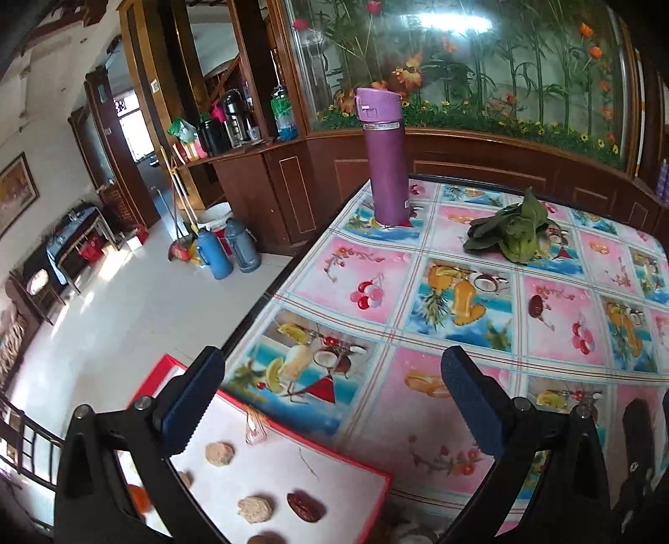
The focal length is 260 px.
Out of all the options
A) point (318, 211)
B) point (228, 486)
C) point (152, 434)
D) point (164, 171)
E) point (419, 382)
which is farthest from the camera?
point (164, 171)

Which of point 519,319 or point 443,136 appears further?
point 443,136

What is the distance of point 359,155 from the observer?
1147 mm

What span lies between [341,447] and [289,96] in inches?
54.58

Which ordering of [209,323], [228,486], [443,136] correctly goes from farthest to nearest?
1. [209,323]
2. [443,136]
3. [228,486]

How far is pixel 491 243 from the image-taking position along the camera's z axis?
0.940 feet

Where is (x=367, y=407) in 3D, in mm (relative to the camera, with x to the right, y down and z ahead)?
(33, 119, 210)

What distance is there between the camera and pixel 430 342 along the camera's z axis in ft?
0.803

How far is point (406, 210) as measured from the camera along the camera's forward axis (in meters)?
0.400

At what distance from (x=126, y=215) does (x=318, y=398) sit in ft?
13.069

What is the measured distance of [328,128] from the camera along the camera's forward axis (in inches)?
45.86

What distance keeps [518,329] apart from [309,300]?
0.251m

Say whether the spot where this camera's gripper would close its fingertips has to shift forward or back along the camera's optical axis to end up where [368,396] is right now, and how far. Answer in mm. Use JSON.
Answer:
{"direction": "forward", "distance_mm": 87}

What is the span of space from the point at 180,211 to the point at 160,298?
77.9 centimetres

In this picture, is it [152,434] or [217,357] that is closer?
[152,434]

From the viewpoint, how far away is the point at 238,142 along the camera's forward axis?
1.378m

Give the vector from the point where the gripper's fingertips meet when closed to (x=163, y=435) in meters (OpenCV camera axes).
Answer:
(-0.050, 0.013, -0.076)

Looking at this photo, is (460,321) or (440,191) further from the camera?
(440,191)

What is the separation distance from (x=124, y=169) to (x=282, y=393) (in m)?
3.590

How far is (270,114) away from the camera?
1.183 m

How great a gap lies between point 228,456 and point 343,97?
1354mm

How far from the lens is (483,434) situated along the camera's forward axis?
0.207ft

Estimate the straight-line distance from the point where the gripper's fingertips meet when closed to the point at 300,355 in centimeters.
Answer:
14.1

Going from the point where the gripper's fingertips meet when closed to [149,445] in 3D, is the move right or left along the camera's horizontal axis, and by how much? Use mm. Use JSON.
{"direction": "left", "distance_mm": 50}

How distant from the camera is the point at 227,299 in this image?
146.6cm

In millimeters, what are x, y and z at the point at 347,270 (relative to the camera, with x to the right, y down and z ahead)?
(22, -8, 347)

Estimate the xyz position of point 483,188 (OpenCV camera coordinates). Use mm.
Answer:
(315, -180, 444)
